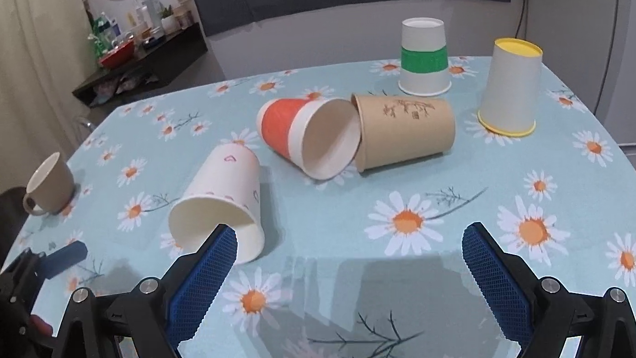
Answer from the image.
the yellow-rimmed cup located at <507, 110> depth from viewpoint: 257 mm.
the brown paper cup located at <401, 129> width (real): 55 mm.
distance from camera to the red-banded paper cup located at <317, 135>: 243 mm.
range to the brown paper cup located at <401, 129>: 226 mm.
